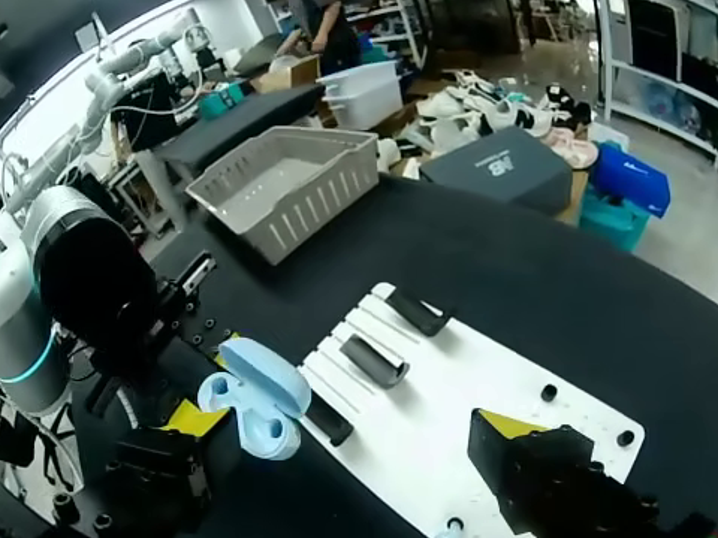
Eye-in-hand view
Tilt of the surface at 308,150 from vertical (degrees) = 7
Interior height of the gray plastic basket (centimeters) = 7.8
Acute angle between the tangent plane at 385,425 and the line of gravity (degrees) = 89
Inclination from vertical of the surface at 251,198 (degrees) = 90
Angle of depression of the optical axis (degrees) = 43
